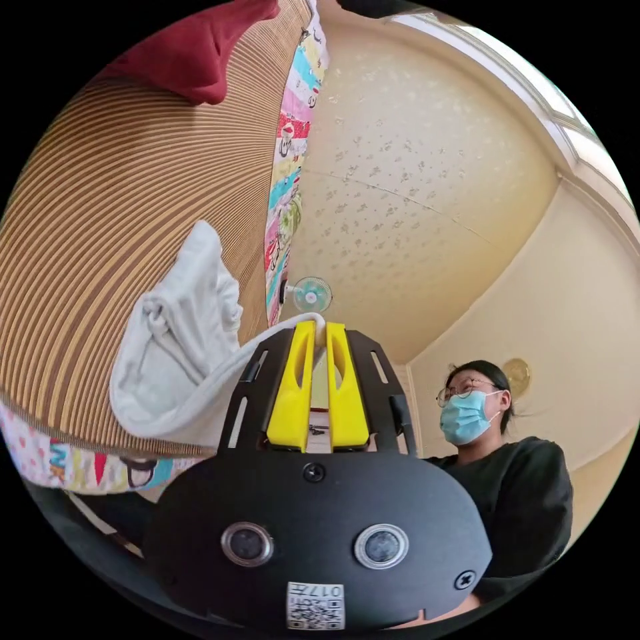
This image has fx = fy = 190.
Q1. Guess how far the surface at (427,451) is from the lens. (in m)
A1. 2.822

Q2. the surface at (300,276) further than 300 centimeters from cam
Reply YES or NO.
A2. NO

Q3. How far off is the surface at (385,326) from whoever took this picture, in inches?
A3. 113.2

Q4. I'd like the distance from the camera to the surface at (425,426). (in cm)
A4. 305.5

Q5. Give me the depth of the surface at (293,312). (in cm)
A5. 254.9

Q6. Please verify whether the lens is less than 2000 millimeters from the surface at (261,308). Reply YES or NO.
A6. YES

